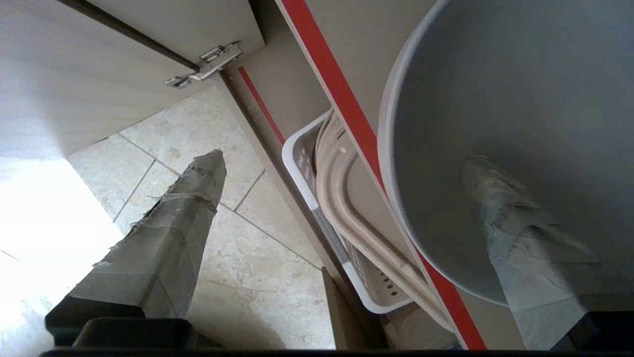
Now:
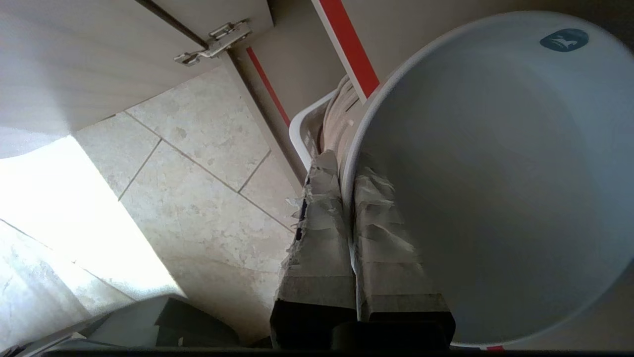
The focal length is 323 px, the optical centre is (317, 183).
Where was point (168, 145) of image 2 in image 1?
[162, 166]
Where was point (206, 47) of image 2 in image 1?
[197, 70]
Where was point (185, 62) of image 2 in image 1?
[176, 85]
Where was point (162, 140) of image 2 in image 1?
[156, 160]
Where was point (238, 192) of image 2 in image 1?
[234, 211]
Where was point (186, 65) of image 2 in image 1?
[177, 88]
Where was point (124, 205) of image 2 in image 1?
[119, 226]
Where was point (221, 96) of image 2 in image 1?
[214, 115]
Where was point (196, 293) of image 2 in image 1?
[194, 314]
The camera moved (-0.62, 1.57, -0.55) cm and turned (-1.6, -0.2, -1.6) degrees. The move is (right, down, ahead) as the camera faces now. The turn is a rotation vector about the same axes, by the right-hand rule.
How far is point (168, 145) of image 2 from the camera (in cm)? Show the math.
Same point in image 1: (162, 166)
Lens distortion: small
With the camera's turn undone = (162, 166) rotated by (1.6, 0.2, 1.6) degrees = (164, 153)
Disparity in y = 153 - 145 = 8 px, too small to triangulate
Depth by eye ≈ 64.5 cm
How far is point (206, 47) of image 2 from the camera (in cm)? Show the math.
Same point in image 1: (197, 70)
Lens distortion: small
With the camera's turn undone = (197, 70) rotated by (1.6, 0.2, 1.6) degrees = (200, 57)
Disparity in y = 57 - 47 = 10 px
Pixels from centre = 57 - 183 = -126 px
Depth = (focal length · move down - pixels from centre · move ahead) / disparity = (323 · 1.57 - (-126) · (-0.55)) / 10 = (507.11 - 69.3) / 10 = 437.81 / 10 = 43.8 cm
